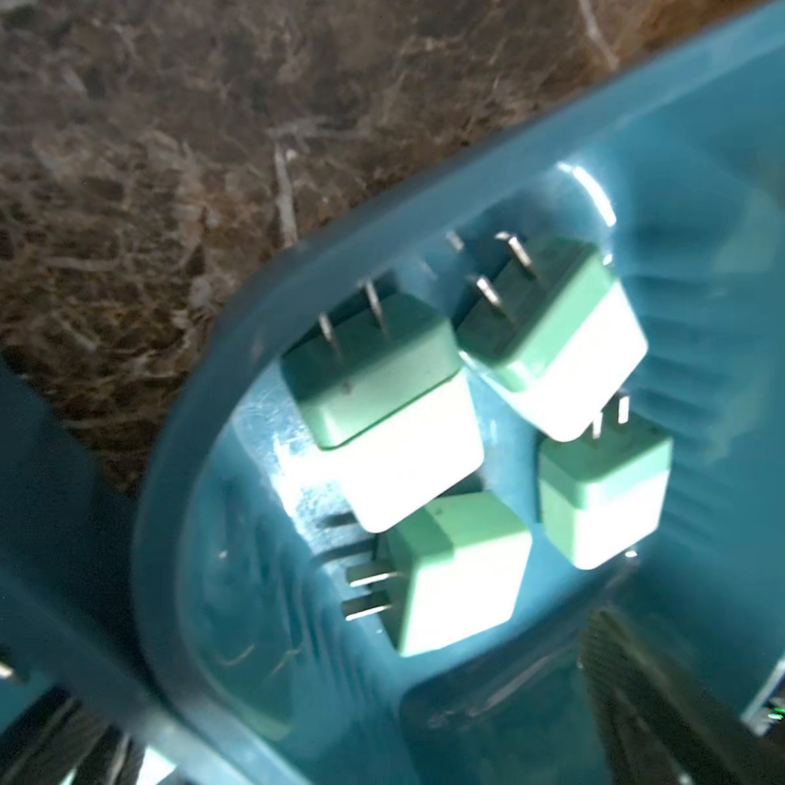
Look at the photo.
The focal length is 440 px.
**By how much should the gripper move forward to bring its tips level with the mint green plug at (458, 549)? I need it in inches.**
Around 1.5 inches forward.

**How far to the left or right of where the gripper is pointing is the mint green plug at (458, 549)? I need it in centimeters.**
Estimate: 2.7 centimeters right.

